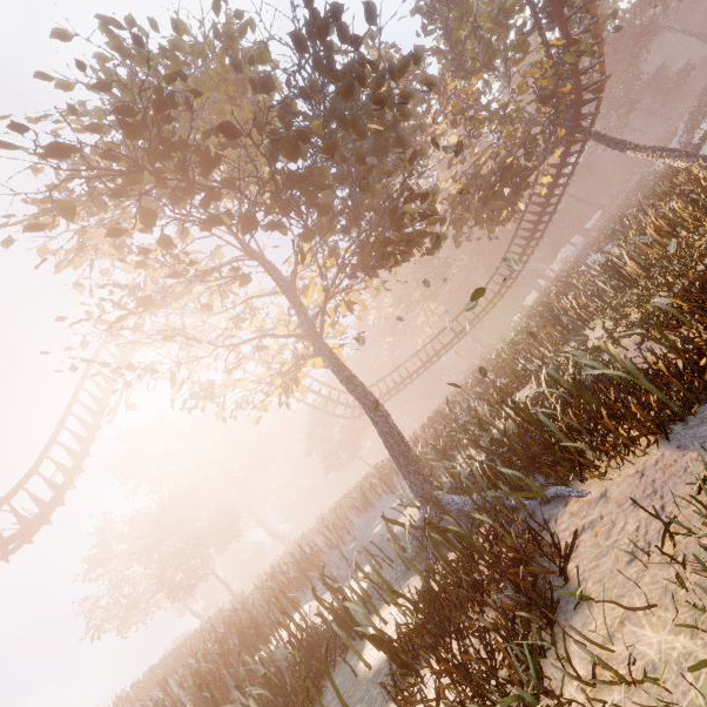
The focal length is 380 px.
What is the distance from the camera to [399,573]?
24.6 ft

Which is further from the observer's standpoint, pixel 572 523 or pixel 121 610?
pixel 121 610

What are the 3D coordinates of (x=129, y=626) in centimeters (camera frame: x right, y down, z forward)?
(-2353, 2871, 3896)

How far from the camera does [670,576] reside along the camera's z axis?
106 inches

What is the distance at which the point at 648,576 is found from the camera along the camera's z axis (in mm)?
2849

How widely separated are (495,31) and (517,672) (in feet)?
90.1

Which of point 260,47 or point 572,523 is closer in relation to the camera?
point 572,523

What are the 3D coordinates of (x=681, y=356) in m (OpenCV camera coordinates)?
(4.00, 0.04, 4.59)

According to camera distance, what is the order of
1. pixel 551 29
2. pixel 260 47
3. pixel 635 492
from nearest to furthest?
pixel 635 492 → pixel 260 47 → pixel 551 29

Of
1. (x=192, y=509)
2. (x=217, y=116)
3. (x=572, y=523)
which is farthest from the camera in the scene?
(x=192, y=509)

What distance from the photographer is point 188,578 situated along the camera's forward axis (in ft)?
117

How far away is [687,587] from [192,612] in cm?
5184

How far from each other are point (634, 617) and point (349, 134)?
9299 mm

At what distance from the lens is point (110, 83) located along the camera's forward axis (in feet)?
19.9

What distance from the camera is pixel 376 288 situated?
1339 centimetres

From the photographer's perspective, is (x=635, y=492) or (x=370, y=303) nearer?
(x=635, y=492)

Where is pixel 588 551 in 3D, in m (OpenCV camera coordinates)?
(2.29, 1.93, 3.63)

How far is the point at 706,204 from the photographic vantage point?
426 inches

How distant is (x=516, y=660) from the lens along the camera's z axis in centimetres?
305

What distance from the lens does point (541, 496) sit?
5.13 m

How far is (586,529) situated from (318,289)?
11373 mm

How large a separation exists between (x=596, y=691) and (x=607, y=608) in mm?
638

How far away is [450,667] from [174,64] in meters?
12.9
